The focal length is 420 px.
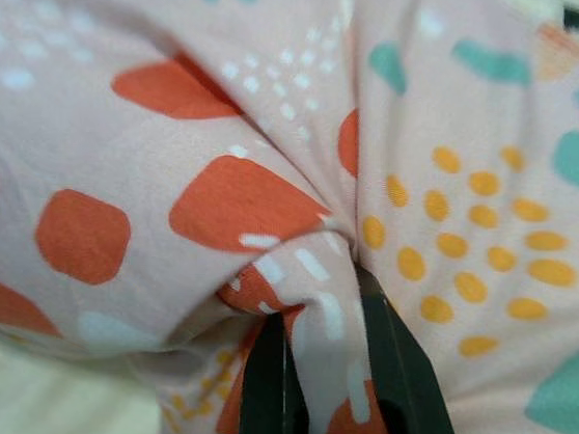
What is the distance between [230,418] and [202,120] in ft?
0.208

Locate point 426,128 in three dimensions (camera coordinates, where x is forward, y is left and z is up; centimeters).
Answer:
(10.8, -3.5, 2.3)

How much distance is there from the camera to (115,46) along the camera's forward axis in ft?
0.324

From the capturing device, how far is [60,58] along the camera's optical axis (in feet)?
0.301

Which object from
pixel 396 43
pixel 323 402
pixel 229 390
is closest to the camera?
pixel 323 402

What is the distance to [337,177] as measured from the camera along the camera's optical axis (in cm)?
9.6

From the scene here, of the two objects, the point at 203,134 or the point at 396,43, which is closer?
the point at 203,134

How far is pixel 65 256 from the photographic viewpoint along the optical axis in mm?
77

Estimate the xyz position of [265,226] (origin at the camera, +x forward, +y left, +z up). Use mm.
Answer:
(71, 4, -2)

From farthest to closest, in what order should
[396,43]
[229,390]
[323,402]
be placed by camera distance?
1. [396,43]
2. [229,390]
3. [323,402]

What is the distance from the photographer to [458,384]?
8.6 cm

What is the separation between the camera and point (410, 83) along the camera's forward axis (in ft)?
0.369

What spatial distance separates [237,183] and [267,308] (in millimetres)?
22

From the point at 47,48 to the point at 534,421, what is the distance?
0.414 ft

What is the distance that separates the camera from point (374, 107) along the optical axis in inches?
4.21

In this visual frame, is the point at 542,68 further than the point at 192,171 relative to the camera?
Yes

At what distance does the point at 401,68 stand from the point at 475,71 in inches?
0.81

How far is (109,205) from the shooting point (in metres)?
0.076

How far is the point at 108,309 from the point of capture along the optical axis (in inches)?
3.03

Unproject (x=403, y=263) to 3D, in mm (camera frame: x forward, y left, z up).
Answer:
(97, -26, -11)

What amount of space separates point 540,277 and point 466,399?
32 millimetres

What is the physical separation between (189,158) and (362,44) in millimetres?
64

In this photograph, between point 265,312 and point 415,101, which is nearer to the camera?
point 265,312
